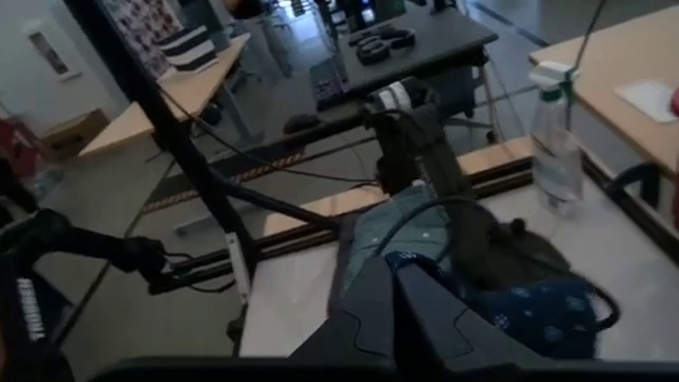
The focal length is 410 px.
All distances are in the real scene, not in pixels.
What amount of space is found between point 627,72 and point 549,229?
23.25 inches

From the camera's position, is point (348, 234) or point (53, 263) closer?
point (348, 234)

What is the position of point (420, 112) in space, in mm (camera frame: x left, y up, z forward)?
(-97, 94, 489)

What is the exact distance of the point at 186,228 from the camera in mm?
2683

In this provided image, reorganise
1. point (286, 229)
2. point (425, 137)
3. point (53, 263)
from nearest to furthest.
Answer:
point (425, 137) < point (286, 229) < point (53, 263)

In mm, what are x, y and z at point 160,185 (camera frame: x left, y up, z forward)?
(1469, 38, 3352)

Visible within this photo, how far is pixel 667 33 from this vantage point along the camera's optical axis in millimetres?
1114

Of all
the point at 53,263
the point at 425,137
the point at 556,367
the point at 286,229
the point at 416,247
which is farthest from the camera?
the point at 53,263

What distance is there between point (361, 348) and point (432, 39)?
139.2cm

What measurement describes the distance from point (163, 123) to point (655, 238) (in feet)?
2.784

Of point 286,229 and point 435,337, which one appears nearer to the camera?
point 435,337

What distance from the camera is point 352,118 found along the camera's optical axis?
4.110 ft

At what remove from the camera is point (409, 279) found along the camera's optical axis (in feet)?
0.292

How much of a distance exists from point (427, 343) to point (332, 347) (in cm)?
1.7

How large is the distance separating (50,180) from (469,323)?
4.883 metres

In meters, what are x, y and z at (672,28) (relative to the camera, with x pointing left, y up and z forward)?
(-0.931, 0.455, 1.124)

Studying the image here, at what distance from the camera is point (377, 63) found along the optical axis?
4.355 feet

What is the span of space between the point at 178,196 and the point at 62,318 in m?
1.109

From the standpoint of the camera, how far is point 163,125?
28.53 inches

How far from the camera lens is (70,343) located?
223.4 centimetres

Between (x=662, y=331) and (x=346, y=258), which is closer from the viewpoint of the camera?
(x=662, y=331)

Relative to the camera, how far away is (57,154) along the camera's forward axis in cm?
412.9

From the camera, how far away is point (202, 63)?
2.978 meters
